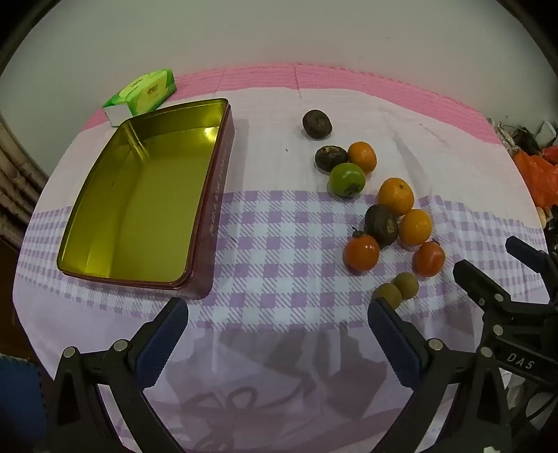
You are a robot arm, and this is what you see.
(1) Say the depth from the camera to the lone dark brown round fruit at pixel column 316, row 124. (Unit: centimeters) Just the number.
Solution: 24
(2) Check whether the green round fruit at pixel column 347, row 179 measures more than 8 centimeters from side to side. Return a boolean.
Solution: False
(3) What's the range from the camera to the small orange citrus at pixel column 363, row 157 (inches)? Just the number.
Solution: 8
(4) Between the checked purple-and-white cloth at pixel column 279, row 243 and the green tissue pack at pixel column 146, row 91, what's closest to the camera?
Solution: checked purple-and-white cloth
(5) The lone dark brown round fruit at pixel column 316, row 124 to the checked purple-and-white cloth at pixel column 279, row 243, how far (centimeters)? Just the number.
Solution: 16
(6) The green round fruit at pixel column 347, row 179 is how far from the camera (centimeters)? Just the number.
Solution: 19
